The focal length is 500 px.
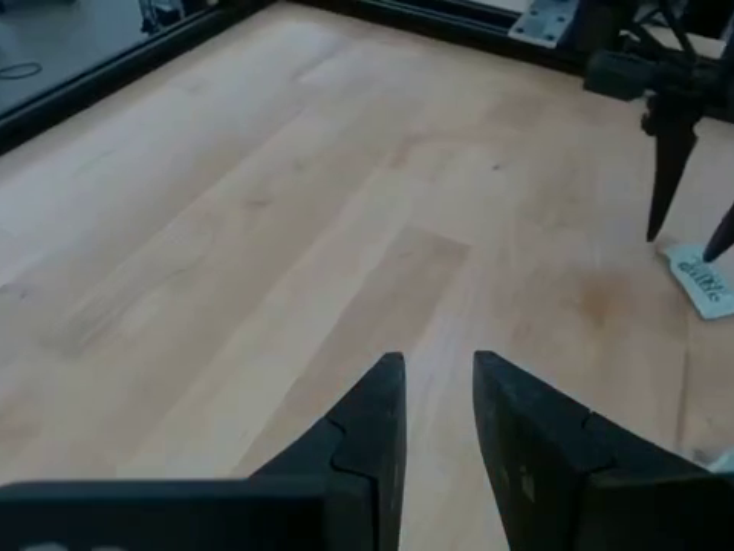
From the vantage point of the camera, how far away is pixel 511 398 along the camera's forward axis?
0.080 m

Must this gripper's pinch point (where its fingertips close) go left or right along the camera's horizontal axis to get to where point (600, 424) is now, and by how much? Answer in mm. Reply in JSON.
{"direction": "right", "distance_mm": 18}

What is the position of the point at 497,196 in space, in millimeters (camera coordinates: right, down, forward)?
(97, -58, 364)

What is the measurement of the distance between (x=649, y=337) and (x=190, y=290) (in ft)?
0.896

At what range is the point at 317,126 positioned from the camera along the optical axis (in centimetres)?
42.0

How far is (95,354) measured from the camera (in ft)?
0.890

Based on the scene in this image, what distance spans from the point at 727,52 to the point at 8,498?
0.325 m

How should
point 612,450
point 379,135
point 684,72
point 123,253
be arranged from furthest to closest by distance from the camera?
1. point 379,135
2. point 123,253
3. point 684,72
4. point 612,450

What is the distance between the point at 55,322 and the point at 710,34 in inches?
30.41

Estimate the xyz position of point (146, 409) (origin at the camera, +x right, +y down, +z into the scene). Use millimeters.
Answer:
(-110, 67, 250)

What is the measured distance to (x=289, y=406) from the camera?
252 millimetres

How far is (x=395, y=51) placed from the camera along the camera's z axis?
51.7cm

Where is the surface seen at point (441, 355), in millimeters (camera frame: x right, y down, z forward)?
(41, 44, 272)

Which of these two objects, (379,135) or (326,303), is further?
(379,135)

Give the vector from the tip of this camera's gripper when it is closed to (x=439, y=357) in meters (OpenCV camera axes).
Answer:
(0.025, 0.025, 0.164)

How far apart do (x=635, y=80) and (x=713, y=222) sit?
158 mm

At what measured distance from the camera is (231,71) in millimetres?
480

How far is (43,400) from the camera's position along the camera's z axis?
25.3cm

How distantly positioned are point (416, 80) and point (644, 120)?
0.253 m

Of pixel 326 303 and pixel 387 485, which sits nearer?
pixel 387 485

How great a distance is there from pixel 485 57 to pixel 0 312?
47.4 centimetres

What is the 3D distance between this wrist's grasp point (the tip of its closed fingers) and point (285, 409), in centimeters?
16.0

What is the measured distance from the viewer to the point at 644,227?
0.345m

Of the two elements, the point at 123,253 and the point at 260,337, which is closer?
the point at 260,337

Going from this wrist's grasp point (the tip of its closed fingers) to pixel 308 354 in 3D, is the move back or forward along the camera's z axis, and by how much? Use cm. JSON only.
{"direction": "forward", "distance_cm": 16.4}

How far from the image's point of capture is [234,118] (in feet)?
1.397

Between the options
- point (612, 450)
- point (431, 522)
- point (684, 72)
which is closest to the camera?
point (612, 450)
